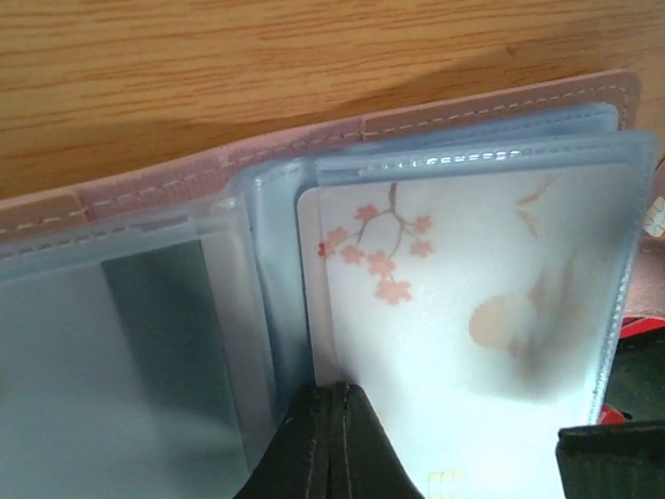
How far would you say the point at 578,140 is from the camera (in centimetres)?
7.6

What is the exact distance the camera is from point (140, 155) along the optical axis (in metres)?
0.07

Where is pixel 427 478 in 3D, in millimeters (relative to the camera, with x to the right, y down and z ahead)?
(21, 52, 109)

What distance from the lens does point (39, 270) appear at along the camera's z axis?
0.06 meters

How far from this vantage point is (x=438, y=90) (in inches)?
3.18

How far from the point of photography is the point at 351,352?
0.09 m

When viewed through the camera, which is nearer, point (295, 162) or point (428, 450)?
point (295, 162)

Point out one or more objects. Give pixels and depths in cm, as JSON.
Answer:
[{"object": "blossom-printed card", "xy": [385, 256], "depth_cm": 8.0}, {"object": "frosted sleeve", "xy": [479, 319], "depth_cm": 8.9}]

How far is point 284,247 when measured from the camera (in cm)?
7.6

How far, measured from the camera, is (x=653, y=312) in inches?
4.67

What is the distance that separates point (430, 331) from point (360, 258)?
2.1cm

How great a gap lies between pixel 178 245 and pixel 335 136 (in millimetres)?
29

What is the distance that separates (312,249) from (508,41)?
0.161 feet

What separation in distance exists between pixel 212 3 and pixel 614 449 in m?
0.09

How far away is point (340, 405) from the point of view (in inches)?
3.29

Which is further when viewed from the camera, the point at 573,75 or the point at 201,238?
the point at 573,75

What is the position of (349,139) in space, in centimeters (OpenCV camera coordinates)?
(0.3, -1.8, 7.6)
